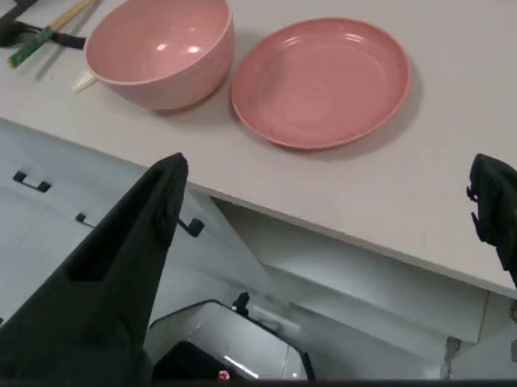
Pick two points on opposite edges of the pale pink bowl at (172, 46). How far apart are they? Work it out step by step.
Real span ≈ 14.0 cm
Edges: (93, 73), (232, 26)
Span in pixels = √((232 − 93)² + (73 − 26)²) = 147 px
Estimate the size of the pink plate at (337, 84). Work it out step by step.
Real span ≈ 16.8 cm
Edges: (233, 84), (409, 84)
Span in pixels = 409 − 233 = 176 px
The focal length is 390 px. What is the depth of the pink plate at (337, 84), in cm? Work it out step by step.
Distance = focal length × real span / span in pixels = 390 × 16.8 / 176 = 37.2 cm
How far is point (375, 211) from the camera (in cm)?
30.2
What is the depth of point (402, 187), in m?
0.308
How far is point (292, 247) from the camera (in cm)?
68.1
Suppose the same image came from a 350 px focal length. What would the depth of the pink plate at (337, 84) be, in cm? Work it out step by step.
Distance = focal length × real span / span in pixels = 350 × 16.8 / 176 = 33.4 cm
